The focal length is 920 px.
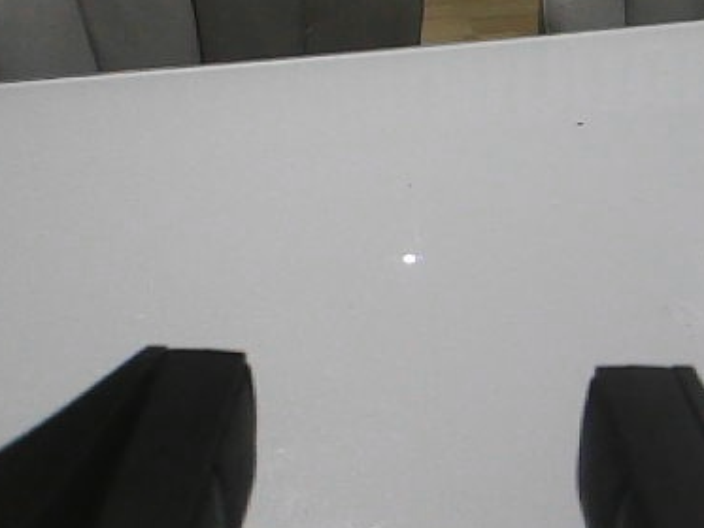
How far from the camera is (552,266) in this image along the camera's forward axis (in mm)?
585

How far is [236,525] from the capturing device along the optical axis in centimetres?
11.0

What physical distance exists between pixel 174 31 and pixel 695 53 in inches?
23.77

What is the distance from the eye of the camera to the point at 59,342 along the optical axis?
0.562m

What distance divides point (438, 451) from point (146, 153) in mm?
383

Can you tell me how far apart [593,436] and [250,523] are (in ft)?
1.177

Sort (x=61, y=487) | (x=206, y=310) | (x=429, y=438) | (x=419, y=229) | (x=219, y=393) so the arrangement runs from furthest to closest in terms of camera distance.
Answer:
1. (x=419, y=229)
2. (x=206, y=310)
3. (x=429, y=438)
4. (x=219, y=393)
5. (x=61, y=487)

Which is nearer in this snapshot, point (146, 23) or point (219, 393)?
point (219, 393)

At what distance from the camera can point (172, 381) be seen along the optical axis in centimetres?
10.7

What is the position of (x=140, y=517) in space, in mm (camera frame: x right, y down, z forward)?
(-19, 23, 87)

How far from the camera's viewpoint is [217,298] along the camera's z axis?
0.584 m

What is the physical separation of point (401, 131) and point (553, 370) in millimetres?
297

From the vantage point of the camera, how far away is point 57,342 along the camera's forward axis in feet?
1.845

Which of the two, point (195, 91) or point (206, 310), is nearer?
point (206, 310)

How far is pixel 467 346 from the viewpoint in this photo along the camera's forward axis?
529 millimetres

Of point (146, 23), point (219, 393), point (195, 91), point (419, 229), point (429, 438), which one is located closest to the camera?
point (219, 393)

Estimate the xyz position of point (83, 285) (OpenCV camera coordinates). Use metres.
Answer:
(-0.168, 0.013, 0.605)

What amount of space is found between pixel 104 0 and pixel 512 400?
0.769 metres

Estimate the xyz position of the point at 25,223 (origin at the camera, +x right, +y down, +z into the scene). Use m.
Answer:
(-0.226, -0.029, 0.669)

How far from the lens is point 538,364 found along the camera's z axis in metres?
0.513

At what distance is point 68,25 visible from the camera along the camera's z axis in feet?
3.412

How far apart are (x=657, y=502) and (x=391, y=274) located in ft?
1.653
